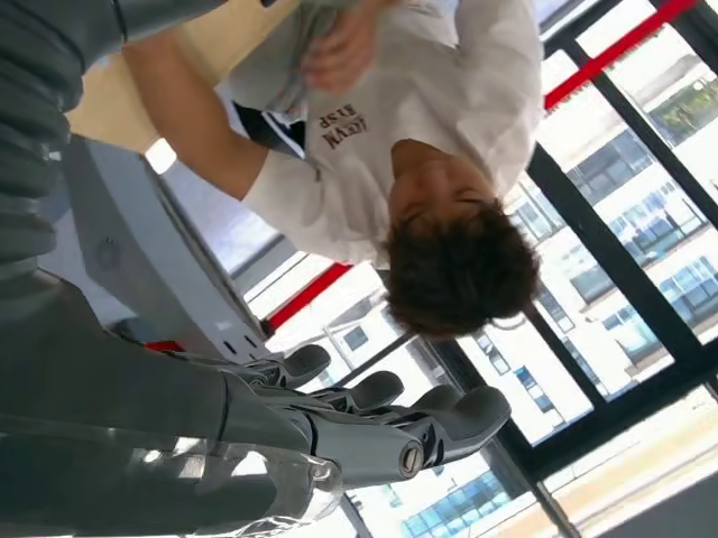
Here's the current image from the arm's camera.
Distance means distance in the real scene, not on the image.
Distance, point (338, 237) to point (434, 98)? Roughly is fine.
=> 26 cm.
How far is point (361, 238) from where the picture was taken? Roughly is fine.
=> 80 cm.
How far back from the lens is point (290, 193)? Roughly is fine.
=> 77 cm.
